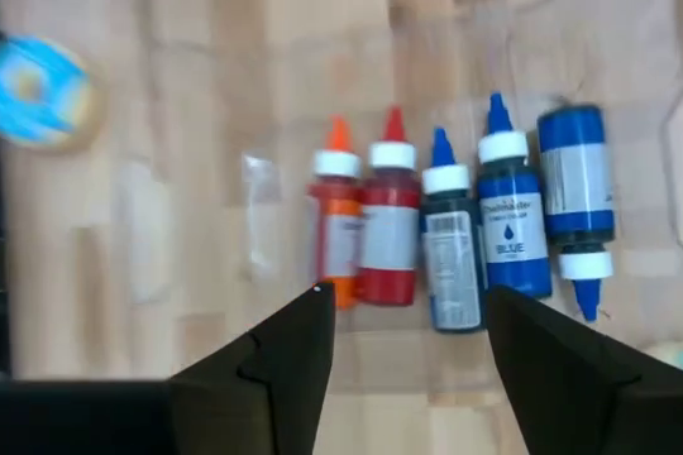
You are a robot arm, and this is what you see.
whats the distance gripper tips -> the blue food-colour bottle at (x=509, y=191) 5.6 inches.
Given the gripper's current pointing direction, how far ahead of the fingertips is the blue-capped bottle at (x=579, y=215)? 4.5 inches.
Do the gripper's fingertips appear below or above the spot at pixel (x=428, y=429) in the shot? Above.
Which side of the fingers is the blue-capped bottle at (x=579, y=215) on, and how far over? Right by 4.0 inches.
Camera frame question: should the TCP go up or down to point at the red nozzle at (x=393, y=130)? Up.
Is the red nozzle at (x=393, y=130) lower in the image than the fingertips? No.
